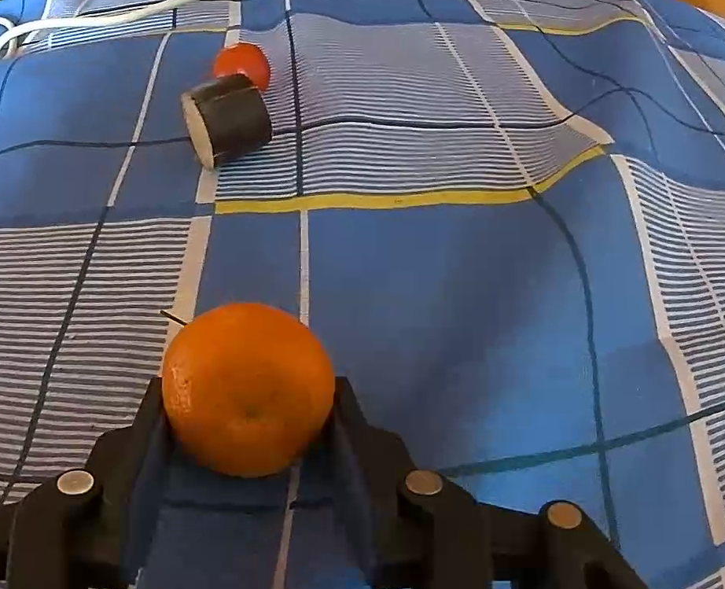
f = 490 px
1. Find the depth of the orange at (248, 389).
96 millimeters
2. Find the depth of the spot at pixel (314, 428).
103 millimeters
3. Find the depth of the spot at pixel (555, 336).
140 millimeters
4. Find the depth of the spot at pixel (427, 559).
68 millimeters
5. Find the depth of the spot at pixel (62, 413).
120 millimeters
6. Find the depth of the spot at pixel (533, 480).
119 millimeters
